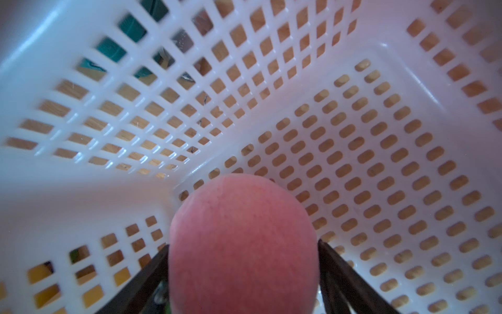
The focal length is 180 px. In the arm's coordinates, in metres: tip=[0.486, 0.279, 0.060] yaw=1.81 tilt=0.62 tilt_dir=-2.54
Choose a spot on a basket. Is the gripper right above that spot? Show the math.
Basket: pixel (340, 98)
Going straight down, the gripper lands at: (247, 254)
Error right in the image ~ 0.058 m
Error up in the image ~ 0.088 m
Image right, in the arm's axes = (cos(yaw), sin(yaw)) = (cos(1.81), sin(1.81)) = (-0.237, 0.972)
Image up, in the arm's axes = (-sin(yaw), cos(yaw)) = (-0.972, -0.237)
Move = error right * image right + error up * image up = 0.058 * (-0.237, 0.972) + 0.088 * (-0.972, -0.237) = (-0.099, 0.036) m
Goal = tip + move = (0.486, 0.279) + (-0.099, 0.036) = (0.387, 0.315) m
Distance to move = sqrt((-0.099)**2 + 0.036**2) = 0.105 m
Lined up (within 0.02 m)? 0.105 >= 0.02, so no
